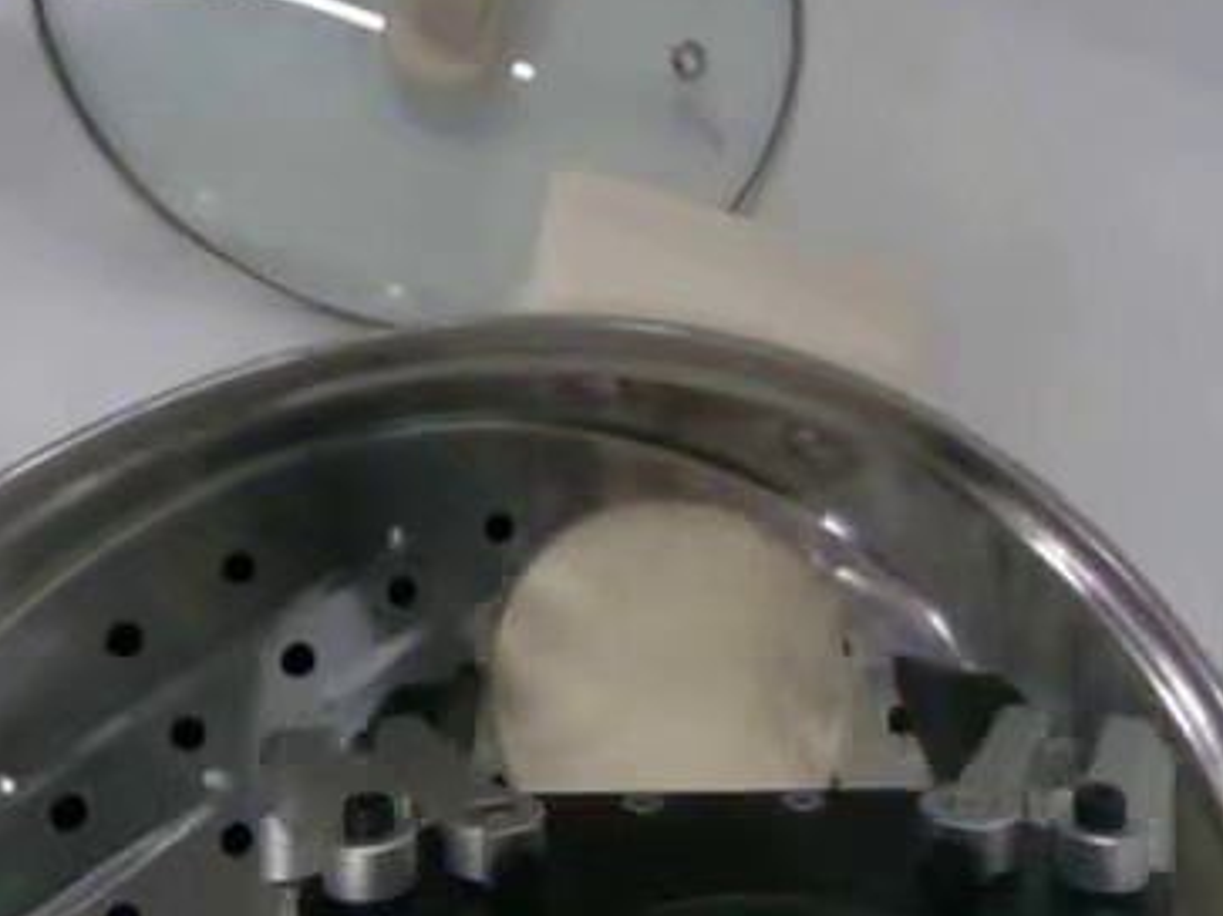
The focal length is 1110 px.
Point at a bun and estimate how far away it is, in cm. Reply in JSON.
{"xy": [665, 638], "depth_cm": 24.1}
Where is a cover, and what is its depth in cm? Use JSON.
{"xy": [234, 99], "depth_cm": 38.7}
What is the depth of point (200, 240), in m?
0.378
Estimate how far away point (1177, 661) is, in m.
0.226
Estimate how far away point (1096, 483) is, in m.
0.458
